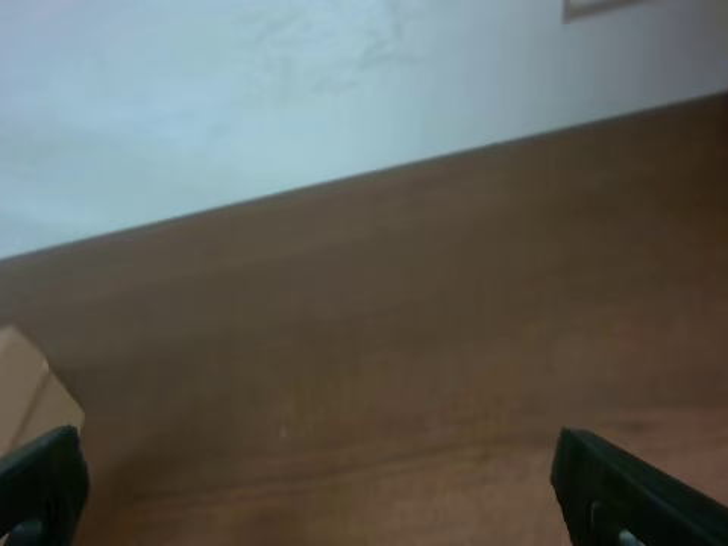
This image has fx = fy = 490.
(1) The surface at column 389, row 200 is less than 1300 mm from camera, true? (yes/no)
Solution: yes
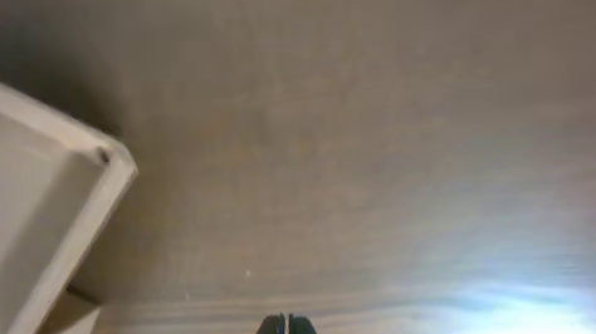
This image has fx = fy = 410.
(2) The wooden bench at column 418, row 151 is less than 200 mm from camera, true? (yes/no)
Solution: no
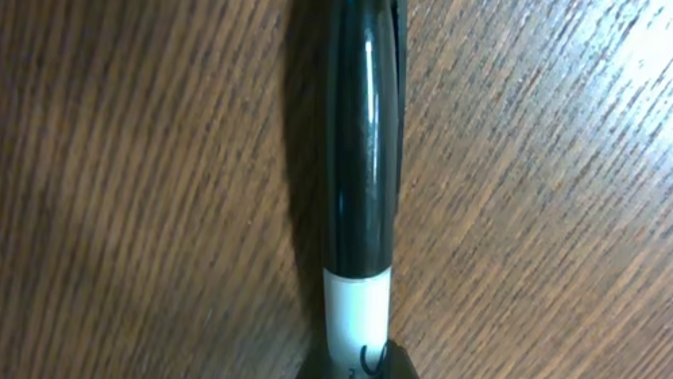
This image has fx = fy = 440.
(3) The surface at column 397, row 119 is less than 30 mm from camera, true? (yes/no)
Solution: no
